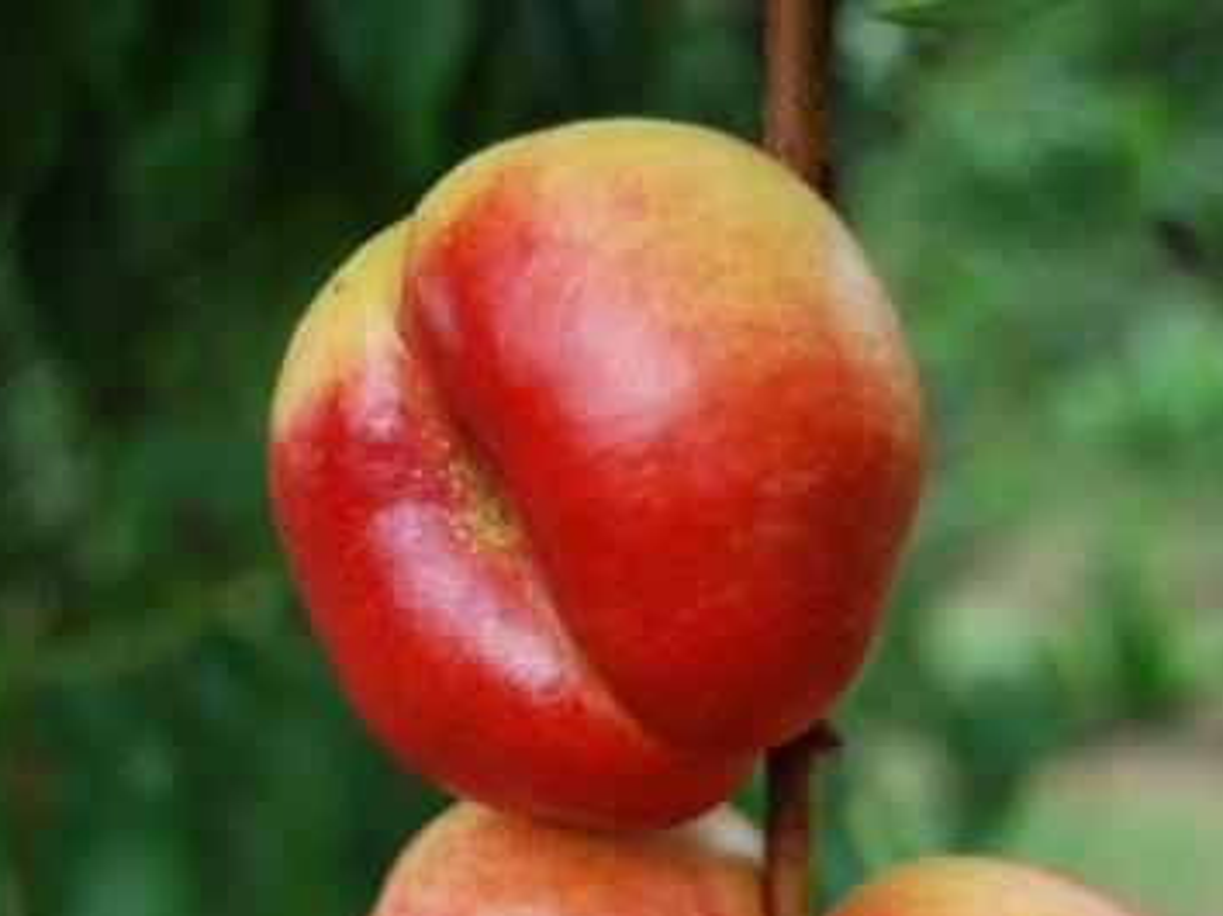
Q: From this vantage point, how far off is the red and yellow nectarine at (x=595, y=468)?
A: 41.1 cm.
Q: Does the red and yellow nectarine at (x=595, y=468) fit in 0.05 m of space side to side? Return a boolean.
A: False
